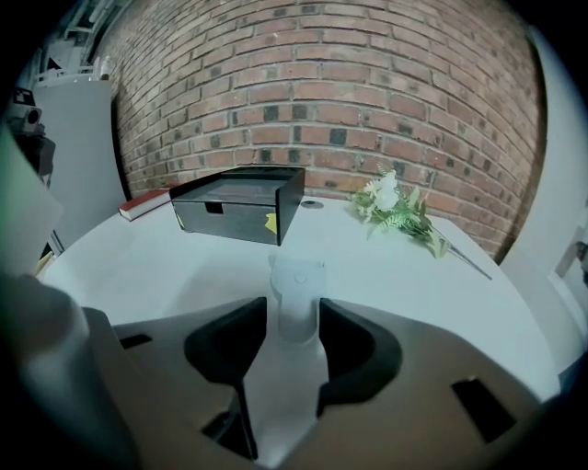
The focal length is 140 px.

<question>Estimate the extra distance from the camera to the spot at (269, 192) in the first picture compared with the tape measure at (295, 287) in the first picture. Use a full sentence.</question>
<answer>The distance from the camera to the spot at (269, 192) in the first picture exceeds that to the tape measure at (295, 287) in the first picture by 10.2 cm.</answer>
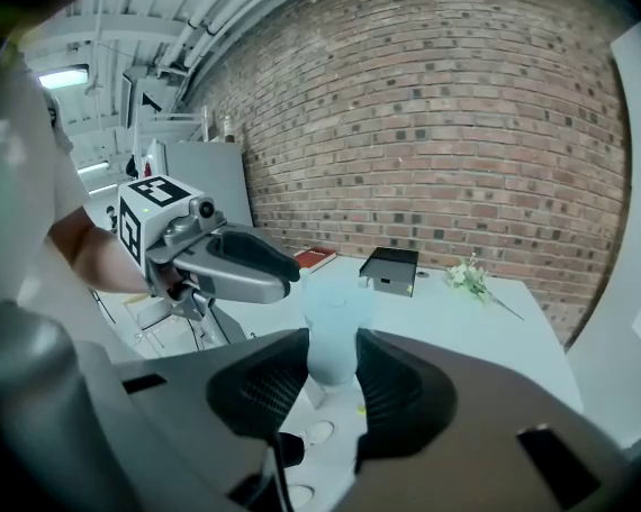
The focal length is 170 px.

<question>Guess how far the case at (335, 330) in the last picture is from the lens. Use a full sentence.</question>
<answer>The case at (335, 330) in the last picture sits 10.6 cm from the camera.</answer>
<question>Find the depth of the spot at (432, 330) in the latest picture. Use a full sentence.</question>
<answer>The scene depth at the spot at (432, 330) in the latest picture is 39.5 cm.</answer>
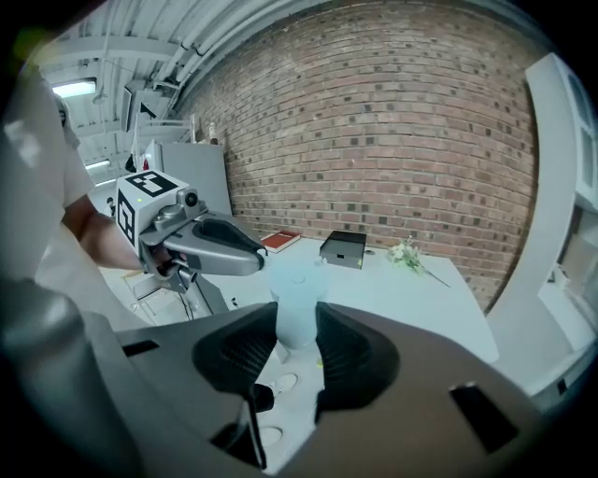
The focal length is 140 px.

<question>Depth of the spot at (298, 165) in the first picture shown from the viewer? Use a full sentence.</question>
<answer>The spot at (298, 165) in the first picture shown appears at a camera distance of 36.0 cm.</answer>
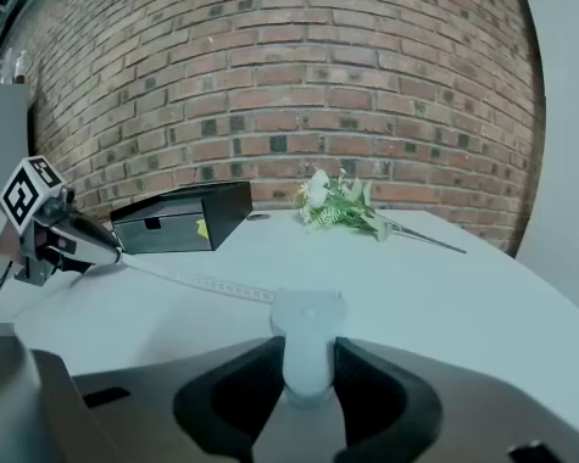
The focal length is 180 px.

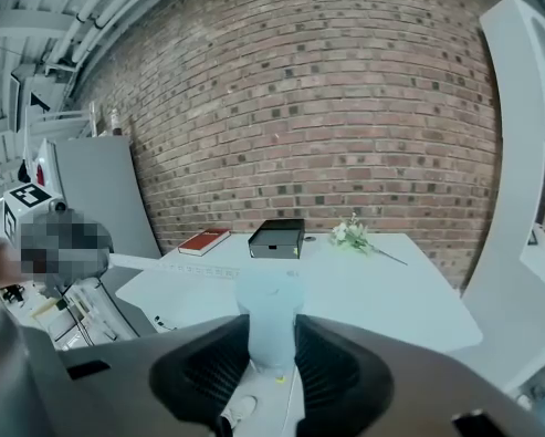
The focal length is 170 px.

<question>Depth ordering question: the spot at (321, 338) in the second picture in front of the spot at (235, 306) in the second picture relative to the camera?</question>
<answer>yep</answer>
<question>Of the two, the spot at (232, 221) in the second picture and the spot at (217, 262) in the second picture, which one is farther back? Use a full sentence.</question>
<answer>Given the spot at (232, 221) in the second picture and the spot at (217, 262) in the second picture, the farther one from the lens is the spot at (232, 221) in the second picture.</answer>
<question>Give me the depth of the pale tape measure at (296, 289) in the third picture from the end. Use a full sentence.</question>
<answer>Along the camera's viewing axis, the pale tape measure at (296, 289) in the third picture from the end is 11.2 cm out.</answer>
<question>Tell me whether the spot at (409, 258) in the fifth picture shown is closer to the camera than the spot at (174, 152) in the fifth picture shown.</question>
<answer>yep</answer>
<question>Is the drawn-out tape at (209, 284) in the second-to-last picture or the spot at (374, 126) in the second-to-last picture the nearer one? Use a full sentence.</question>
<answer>Of the drawn-out tape at (209, 284) in the second-to-last picture and the spot at (374, 126) in the second-to-last picture, the shallower in depth is the drawn-out tape at (209, 284) in the second-to-last picture.</answer>
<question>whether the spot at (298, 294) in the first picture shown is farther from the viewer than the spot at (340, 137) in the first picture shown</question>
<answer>nope</answer>
